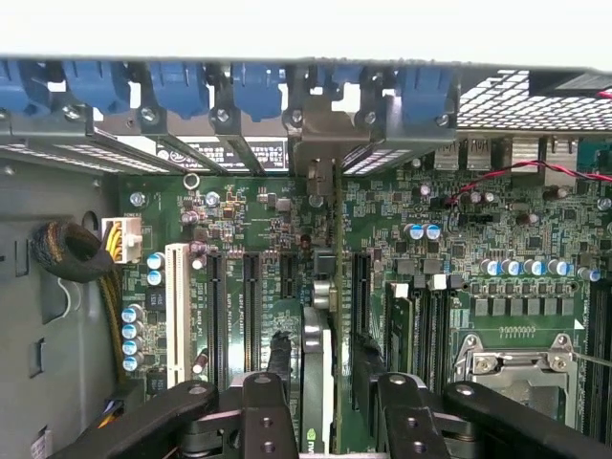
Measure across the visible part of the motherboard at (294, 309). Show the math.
True size ~ 27.2 cm
Endpoints: (126, 323), (591, 287)
Size in pixels = sqrt((591 - 126)**2 + (323 - 287)**2) = 466 px
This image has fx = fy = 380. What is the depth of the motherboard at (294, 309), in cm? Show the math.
Depth = focal length * true size / size in pixels = 380 * 27.2 / 466 = 22.2 cm
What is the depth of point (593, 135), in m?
0.186
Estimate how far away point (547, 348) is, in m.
0.224
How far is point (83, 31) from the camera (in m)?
0.062
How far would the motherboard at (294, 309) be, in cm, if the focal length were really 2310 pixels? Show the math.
Depth = focal length * true size / size in pixels = 2310 * 27.2 / 466 = 134.8 cm
